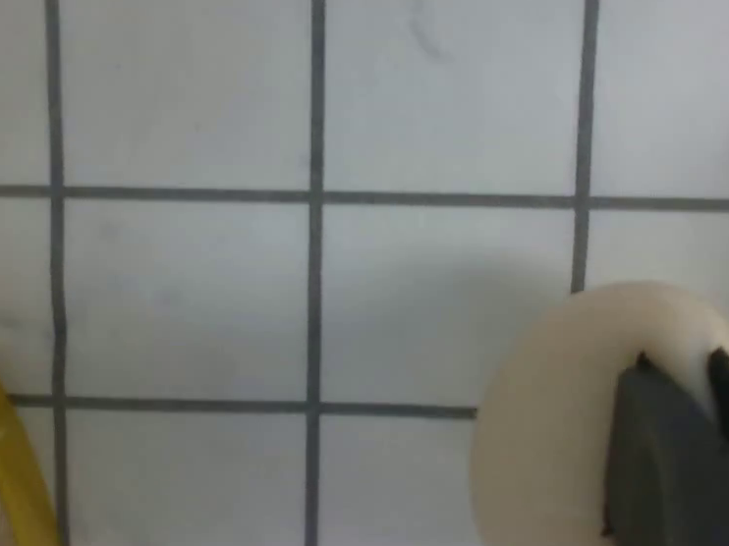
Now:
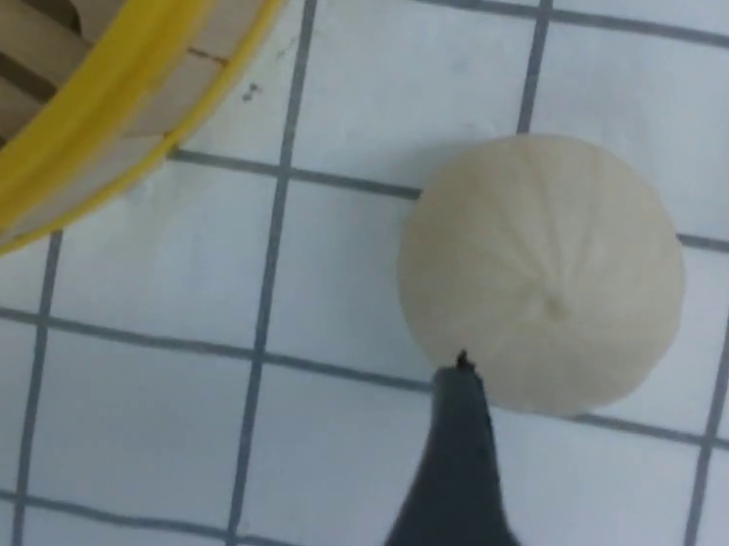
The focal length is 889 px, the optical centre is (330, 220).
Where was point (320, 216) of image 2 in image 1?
out of view
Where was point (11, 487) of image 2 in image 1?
out of view
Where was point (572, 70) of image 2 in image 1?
out of view
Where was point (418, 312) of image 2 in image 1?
out of view
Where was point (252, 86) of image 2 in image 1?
out of view
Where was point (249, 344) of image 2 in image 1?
out of view
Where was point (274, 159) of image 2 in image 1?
out of view
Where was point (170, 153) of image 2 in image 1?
out of view
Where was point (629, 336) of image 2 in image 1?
out of view
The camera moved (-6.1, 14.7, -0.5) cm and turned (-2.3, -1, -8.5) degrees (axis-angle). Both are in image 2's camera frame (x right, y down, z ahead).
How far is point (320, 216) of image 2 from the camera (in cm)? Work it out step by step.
In image 1: out of view, so can't triangulate
Depth ≈ 19.1 cm
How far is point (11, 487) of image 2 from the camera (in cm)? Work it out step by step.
In image 1: out of view, so can't triangulate
Depth ≈ 20.3 cm
